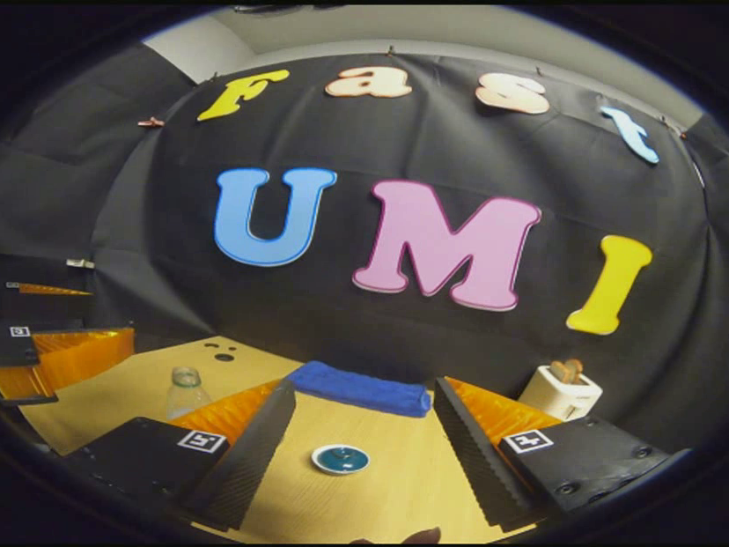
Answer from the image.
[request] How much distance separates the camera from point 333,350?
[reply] That's 25.4 inches.
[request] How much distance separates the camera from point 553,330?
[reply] That's 20.2 inches.
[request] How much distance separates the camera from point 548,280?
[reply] That's 19.9 inches.
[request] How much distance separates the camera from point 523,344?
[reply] That's 21.0 inches.
